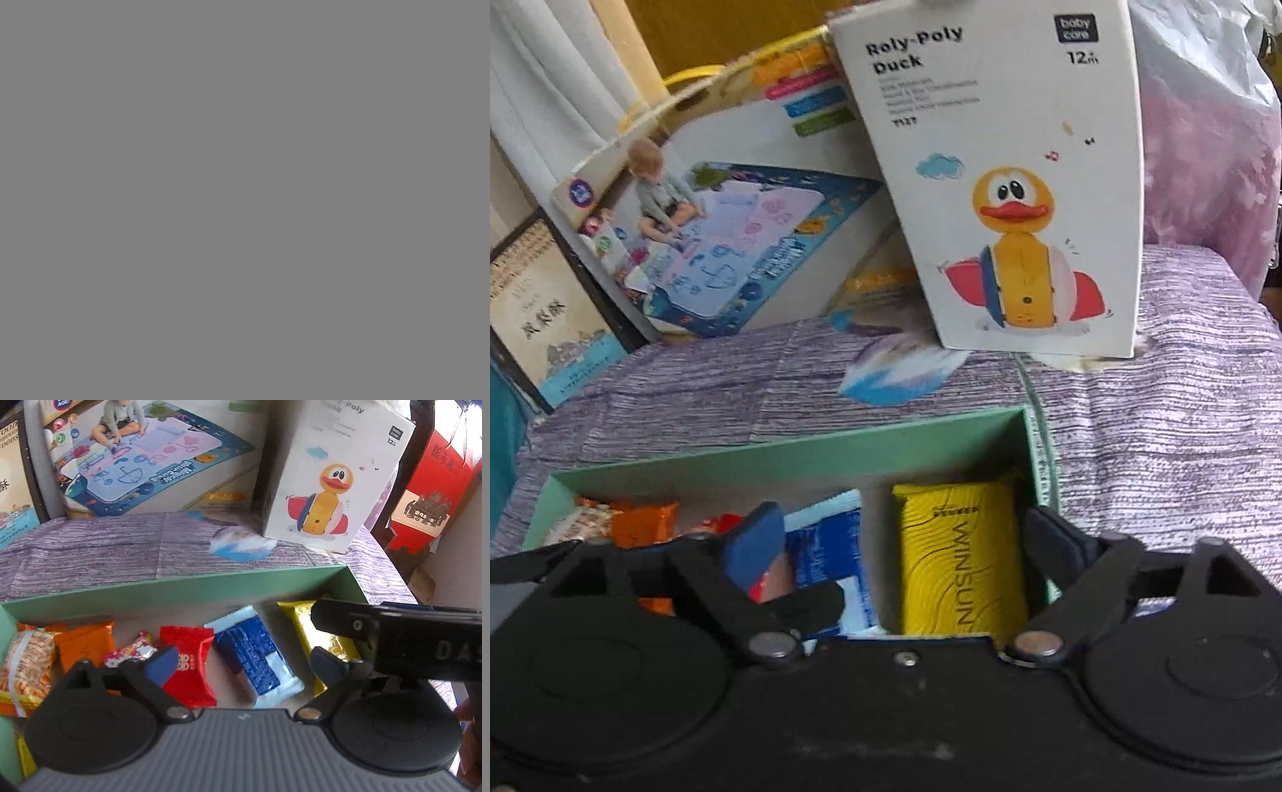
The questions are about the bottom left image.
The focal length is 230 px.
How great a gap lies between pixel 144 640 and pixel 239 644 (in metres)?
0.08

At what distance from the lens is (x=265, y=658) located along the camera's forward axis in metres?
0.19

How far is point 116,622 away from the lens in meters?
0.19

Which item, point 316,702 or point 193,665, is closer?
point 316,702

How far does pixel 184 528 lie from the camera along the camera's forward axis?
0.29m

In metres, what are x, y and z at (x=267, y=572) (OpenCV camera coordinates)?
(0.021, -0.019, 0.197)

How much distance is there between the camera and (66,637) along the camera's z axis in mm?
157

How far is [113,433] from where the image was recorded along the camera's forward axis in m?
0.19

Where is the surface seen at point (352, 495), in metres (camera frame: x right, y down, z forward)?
(0.138, -0.125, 0.241)

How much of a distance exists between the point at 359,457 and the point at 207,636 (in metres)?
0.25

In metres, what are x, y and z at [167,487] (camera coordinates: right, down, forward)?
(-0.107, -0.150, 0.277)

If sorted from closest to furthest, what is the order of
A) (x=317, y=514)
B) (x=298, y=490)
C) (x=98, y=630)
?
(x=98, y=630) < (x=298, y=490) < (x=317, y=514)

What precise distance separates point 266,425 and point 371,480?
0.15m

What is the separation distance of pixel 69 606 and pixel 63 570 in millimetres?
103

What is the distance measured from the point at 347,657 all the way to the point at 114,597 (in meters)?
0.22

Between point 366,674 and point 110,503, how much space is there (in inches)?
14.02

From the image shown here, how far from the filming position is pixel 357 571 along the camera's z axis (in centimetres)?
29.7

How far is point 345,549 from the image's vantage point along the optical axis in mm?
317

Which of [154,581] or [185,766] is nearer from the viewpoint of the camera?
[185,766]

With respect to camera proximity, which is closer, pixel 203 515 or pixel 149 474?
pixel 149 474

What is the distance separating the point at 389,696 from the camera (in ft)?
0.20

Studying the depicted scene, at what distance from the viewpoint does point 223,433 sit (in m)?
0.23

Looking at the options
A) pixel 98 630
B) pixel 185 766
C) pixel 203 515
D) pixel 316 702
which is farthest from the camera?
pixel 203 515
